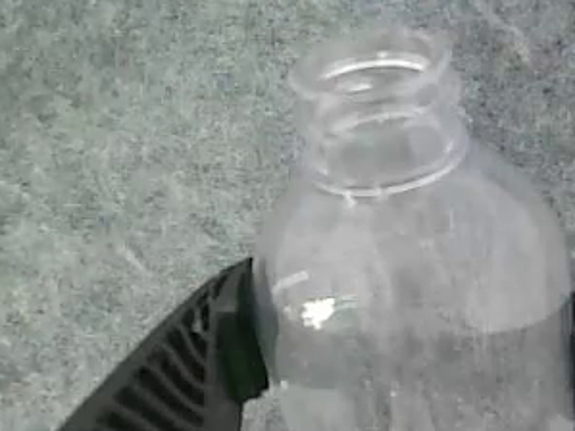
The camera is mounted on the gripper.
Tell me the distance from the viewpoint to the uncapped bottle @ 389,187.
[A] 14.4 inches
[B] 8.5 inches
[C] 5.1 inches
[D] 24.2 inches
[C]
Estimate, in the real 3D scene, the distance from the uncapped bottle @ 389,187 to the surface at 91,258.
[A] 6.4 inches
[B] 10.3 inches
[A]
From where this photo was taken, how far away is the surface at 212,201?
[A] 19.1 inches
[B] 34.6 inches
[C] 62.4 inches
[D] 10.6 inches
[D]
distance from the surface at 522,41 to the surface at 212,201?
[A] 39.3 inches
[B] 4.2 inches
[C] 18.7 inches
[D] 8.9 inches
[B]
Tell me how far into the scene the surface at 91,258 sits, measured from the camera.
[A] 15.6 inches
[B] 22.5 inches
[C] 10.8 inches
[C]
